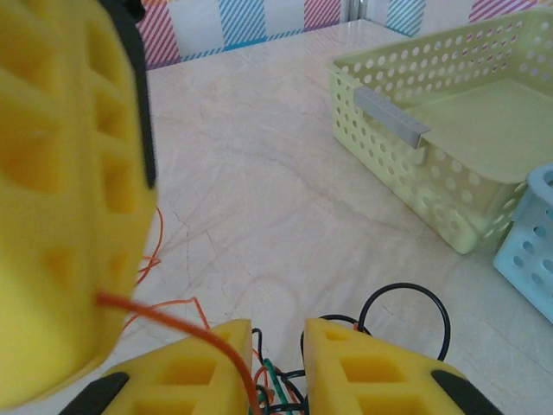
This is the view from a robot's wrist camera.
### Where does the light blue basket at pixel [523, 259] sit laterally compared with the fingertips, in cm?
15.8 cm right, roughly.

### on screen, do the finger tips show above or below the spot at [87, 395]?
In the camera image, the finger tips are above the spot at [87, 395].

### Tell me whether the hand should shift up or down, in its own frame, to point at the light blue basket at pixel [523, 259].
In gripper coordinates, pointing straight at the light blue basket at pixel [523, 259] requires the gripper to move down.

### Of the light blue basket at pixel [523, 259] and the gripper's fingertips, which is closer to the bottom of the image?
The gripper's fingertips are closer to the bottom edge than the light blue basket at pixel [523, 259].

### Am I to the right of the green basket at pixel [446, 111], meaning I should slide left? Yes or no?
no

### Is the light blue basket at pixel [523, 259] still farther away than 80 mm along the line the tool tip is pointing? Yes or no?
yes

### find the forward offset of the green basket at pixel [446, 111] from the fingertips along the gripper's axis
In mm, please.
The green basket at pixel [446, 111] is 337 mm ahead.

